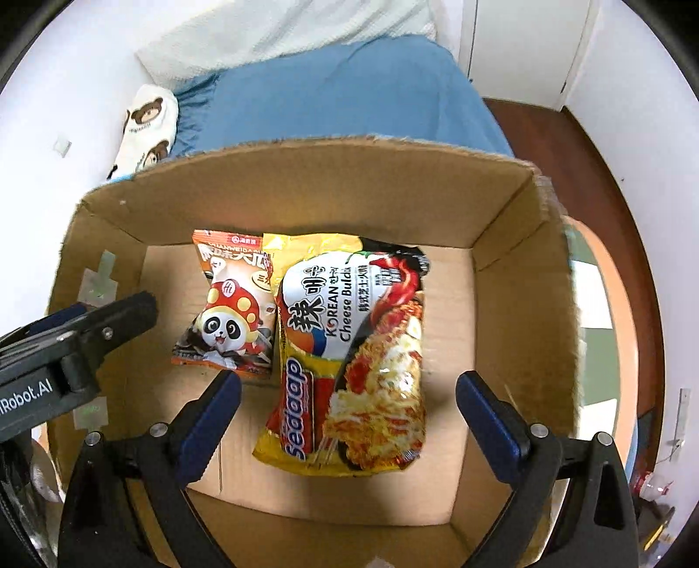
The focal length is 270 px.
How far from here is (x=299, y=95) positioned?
25.3 cm

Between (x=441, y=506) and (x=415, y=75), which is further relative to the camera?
(x=415, y=75)

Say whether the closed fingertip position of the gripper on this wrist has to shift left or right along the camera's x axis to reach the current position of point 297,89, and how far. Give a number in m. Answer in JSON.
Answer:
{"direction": "left", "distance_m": 0.067}

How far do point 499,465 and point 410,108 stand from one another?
31.8 centimetres

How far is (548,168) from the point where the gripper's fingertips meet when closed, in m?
1.625

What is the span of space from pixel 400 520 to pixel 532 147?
1.738 meters

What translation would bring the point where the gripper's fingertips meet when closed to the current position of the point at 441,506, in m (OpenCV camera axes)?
(0.059, 0.102, 0.004)

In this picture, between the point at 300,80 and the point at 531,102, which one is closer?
the point at 300,80

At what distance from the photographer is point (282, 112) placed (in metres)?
0.244

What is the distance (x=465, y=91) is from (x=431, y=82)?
0.044 meters

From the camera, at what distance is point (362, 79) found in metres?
0.260

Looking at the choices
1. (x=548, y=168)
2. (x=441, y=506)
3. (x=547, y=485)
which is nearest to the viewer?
(x=547, y=485)

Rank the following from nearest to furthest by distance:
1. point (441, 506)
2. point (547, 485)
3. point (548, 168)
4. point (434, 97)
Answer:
point (547, 485) → point (441, 506) → point (434, 97) → point (548, 168)

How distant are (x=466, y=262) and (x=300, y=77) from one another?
1.040ft

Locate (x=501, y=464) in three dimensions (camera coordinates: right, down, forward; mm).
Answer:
(48, 53, 64)

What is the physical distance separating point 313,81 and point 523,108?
6.115ft

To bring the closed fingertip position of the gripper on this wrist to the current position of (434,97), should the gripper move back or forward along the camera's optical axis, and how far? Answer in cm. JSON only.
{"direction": "forward", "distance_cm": 11.8}

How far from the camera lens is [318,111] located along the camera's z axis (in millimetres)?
243

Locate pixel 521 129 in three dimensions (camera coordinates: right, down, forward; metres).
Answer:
(1.037, -1.024, 1.168)

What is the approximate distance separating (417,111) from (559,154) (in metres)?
1.605

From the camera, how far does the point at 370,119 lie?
0.778ft

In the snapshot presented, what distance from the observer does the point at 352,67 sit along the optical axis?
0.269 meters

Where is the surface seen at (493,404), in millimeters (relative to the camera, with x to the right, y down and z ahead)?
(50, 38, 81)

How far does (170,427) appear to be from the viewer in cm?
6.4

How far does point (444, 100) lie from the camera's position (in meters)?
0.246

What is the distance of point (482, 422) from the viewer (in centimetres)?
8.2
